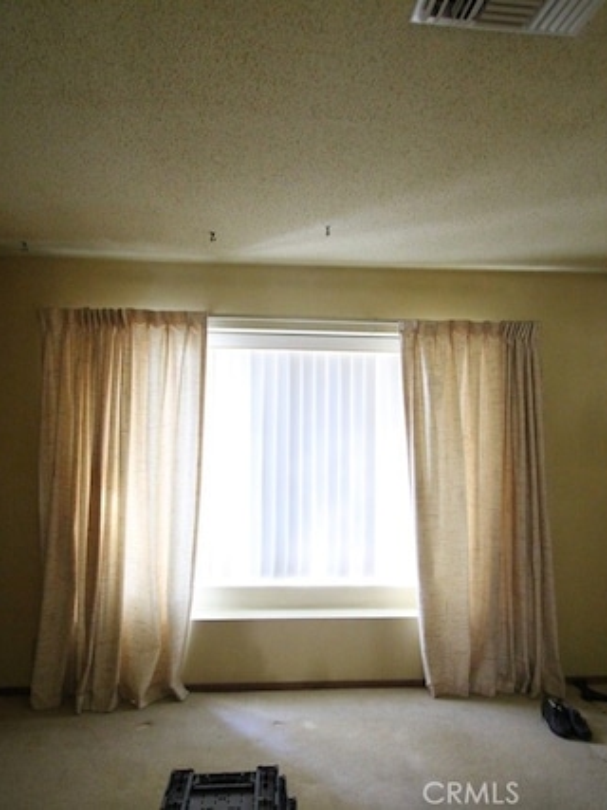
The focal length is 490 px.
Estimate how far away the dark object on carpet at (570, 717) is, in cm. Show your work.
Opposite edges: (540, 705), (593, 738)
Physical span ≈ 28.3 cm
Span in the image = √((593 - 540)² + (738 - 705)²) = 62 px
Distance = focal length · physical span / span in the image = 490 · 28.3 / 62 = 223.7 cm
